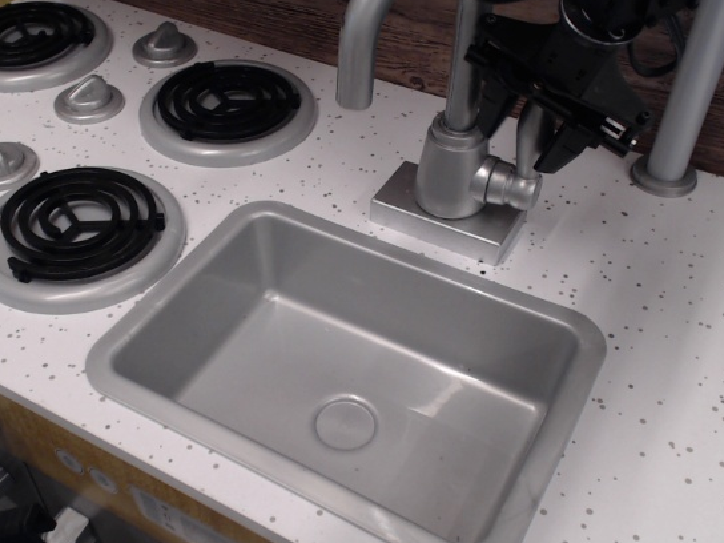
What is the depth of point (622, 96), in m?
0.409
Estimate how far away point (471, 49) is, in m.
0.430
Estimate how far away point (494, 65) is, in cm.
42.3
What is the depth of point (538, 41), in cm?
41.4
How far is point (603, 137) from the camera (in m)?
0.427
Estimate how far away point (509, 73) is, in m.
0.427
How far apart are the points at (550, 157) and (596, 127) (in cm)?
3.7
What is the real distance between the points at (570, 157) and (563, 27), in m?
0.089
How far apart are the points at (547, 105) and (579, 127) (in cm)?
2.2
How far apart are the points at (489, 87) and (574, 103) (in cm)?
4.5
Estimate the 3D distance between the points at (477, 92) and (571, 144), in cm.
5.8
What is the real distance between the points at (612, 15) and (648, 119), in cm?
7.5
